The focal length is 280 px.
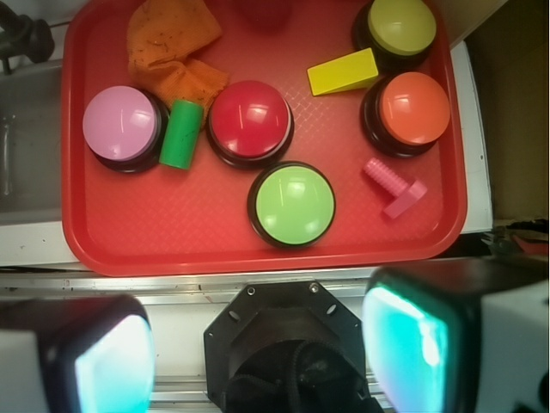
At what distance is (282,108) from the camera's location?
25.7 cm

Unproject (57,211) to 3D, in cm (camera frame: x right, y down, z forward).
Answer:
(-21.1, 0.1, 28.1)

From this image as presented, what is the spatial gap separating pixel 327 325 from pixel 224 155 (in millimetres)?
184

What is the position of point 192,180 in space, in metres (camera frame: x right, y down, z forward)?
(-0.069, -0.030, 0.284)

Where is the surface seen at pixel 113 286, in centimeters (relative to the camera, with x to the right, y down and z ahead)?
(-14.8, 7.5, 27.7)

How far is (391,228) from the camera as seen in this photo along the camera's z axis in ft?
0.94

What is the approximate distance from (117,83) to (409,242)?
343 millimetres

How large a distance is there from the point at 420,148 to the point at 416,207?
0.06 metres

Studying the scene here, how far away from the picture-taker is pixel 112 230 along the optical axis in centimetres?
27.9

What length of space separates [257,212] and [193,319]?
126mm

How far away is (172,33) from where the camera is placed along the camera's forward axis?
0.26 m

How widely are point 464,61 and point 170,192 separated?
360mm

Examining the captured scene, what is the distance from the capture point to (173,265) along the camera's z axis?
0.27m

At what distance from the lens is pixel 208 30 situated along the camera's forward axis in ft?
0.91

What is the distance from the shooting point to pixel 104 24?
0.944 ft

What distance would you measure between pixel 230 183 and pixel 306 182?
0.08 metres

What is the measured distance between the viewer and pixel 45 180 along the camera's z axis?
0.927 feet

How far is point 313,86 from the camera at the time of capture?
28.8 cm
